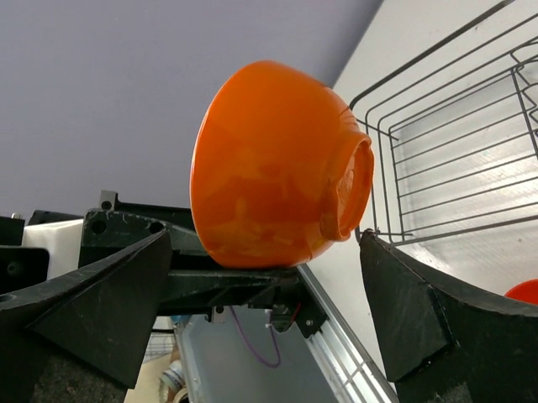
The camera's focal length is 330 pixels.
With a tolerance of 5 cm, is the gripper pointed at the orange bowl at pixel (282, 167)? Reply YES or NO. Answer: YES
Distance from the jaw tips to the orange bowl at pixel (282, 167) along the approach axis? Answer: approximately 1.9 cm
